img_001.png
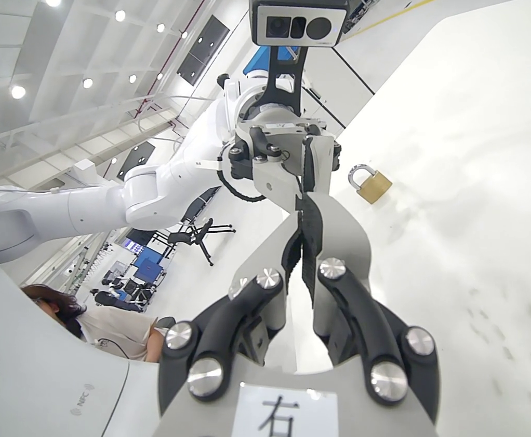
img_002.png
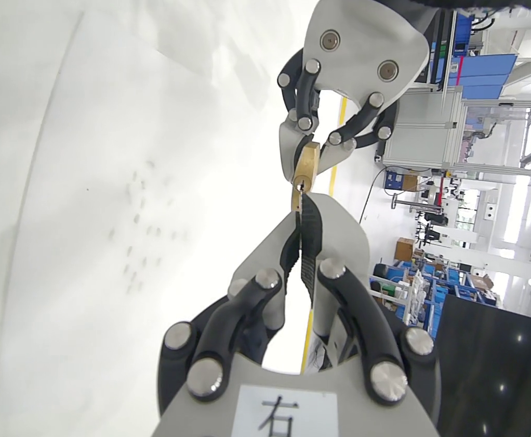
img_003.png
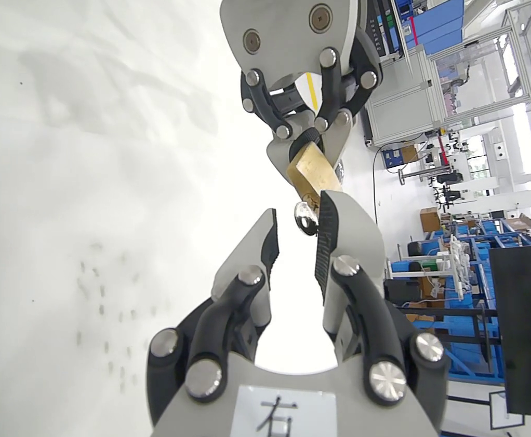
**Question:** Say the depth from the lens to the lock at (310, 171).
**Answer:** Around 0.14 metres.

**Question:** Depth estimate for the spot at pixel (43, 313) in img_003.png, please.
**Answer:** Estimated at 0.17 metres.

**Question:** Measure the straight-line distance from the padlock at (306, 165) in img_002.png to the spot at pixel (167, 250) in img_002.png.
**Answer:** Roughly 0.18 metres in a straight line.

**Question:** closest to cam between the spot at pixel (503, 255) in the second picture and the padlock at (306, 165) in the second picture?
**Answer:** That would be the padlock at (306, 165) in the second picture.

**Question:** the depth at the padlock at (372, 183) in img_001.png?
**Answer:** Roughly 0.36 metres from the viewpoint.

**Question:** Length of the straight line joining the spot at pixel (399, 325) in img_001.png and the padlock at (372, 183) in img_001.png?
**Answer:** About 0.32 metres.

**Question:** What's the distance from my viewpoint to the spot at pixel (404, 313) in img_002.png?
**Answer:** The depth is 2.34 metres.

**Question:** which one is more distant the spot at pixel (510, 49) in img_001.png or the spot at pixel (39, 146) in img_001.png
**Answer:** It's the spot at pixel (39, 146) in img_001.png.

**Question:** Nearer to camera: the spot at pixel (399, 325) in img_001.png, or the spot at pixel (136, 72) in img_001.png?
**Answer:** Should be the spot at pixel (399, 325) in img_001.png.

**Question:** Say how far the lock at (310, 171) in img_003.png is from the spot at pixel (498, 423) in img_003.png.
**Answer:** 2.54 metres or so.

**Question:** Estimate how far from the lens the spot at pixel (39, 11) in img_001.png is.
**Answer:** 2.91 metres or so.

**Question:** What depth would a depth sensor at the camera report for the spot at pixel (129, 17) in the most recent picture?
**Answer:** Estimated at 0.24 metres.

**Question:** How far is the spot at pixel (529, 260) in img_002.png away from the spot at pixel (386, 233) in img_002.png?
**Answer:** Looks like 3.00 metres.

